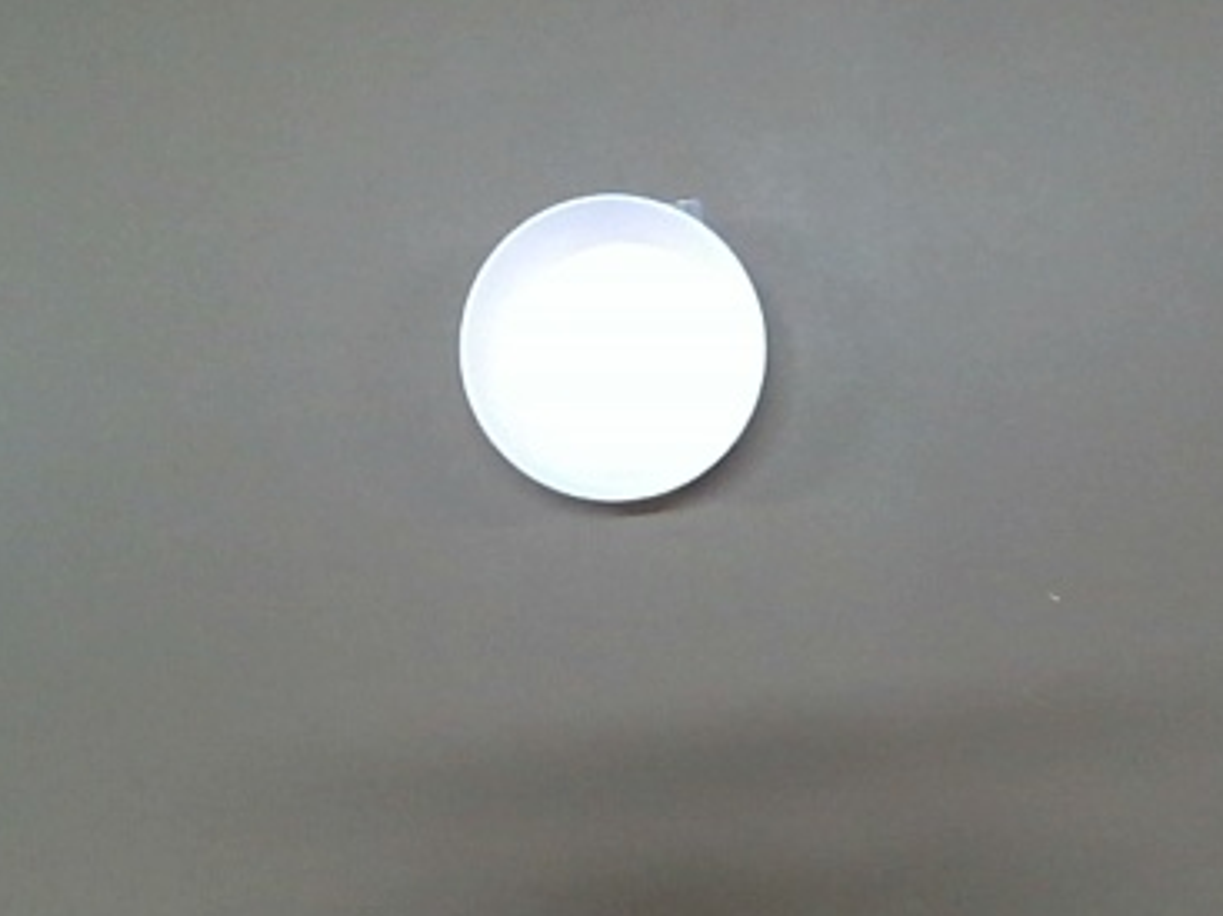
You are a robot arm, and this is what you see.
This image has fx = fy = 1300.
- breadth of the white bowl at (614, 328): 125 mm
